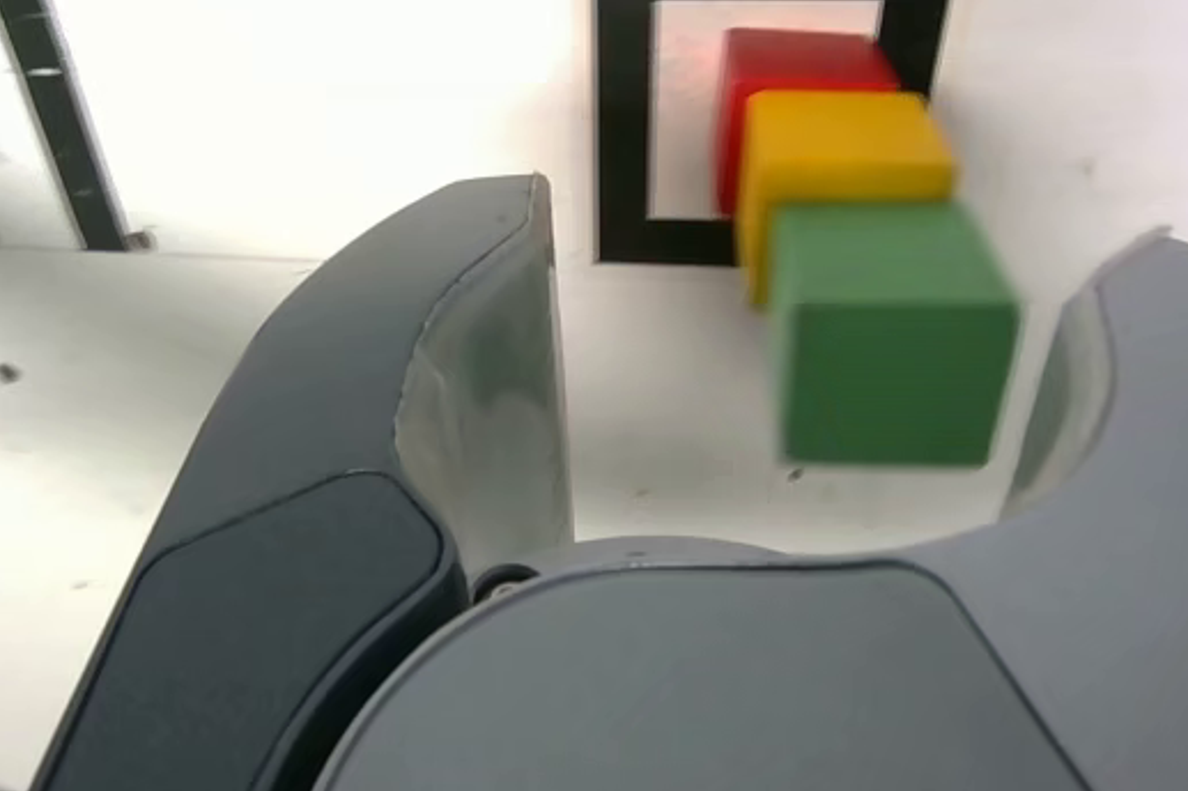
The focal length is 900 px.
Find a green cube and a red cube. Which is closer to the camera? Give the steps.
Green cube: pixel (897, 313), depth ≈ 15.7 cm
Red cube: pixel (759, 60), depth ≈ 23.6 cm
Depths: 15.7 < 23.6
Closer: green cube
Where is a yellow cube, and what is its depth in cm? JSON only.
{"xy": [819, 146], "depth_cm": 19.2}
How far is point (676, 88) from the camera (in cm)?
26.6
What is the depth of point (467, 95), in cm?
27.6
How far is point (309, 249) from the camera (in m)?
0.32
